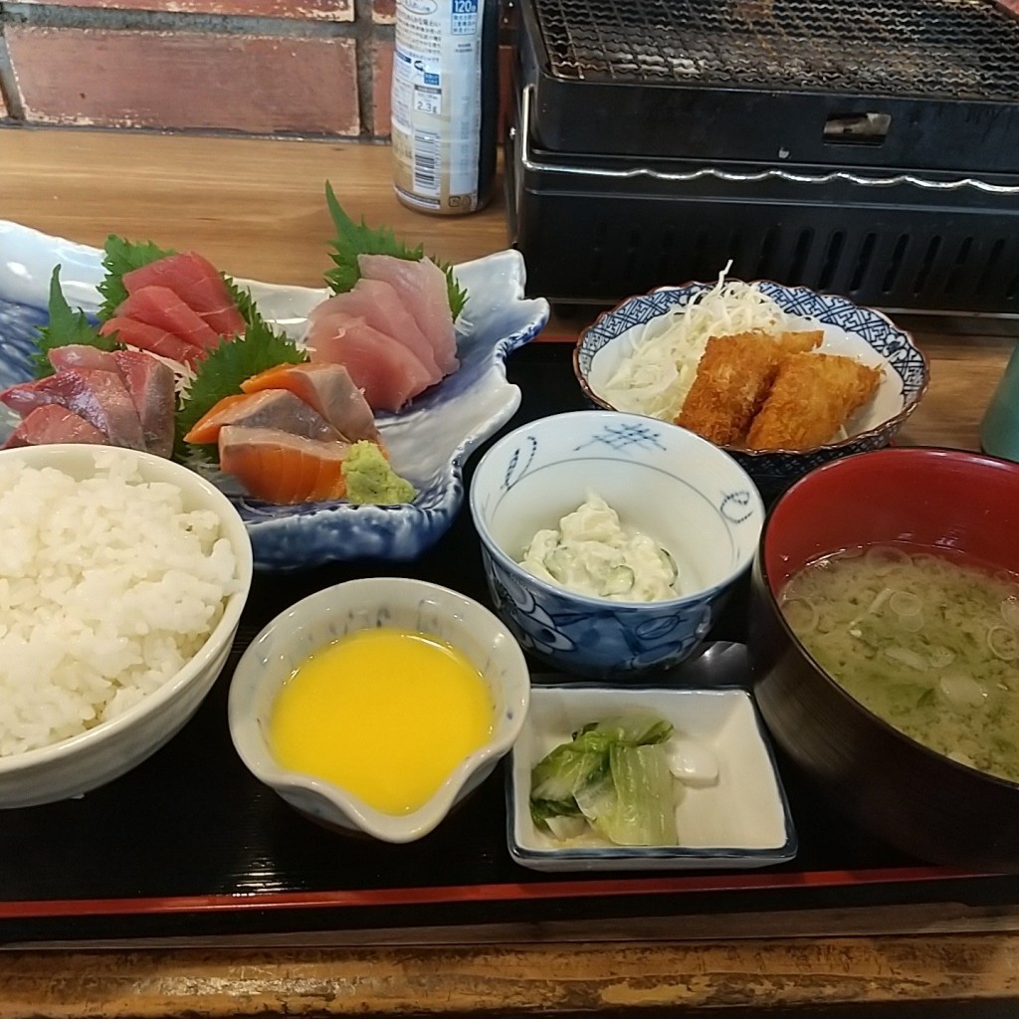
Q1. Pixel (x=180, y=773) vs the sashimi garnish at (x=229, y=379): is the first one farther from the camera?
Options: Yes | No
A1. No

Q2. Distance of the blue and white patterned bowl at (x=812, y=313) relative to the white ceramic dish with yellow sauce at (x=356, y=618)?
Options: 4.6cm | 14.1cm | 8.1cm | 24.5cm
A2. 24.5cm

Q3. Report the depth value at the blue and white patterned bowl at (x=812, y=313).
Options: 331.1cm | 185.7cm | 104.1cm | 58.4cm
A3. 58.4cm

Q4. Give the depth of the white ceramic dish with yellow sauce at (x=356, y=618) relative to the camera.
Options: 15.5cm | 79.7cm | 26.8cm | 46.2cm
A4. 46.2cm

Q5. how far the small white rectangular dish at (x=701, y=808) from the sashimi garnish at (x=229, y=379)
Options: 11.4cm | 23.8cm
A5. 23.8cm

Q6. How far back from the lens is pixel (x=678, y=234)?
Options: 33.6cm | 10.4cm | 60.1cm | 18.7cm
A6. 60.1cm

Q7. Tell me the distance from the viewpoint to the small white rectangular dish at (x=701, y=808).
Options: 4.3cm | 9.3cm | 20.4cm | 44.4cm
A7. 44.4cm

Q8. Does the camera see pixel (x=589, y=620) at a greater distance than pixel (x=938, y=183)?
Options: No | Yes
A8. No

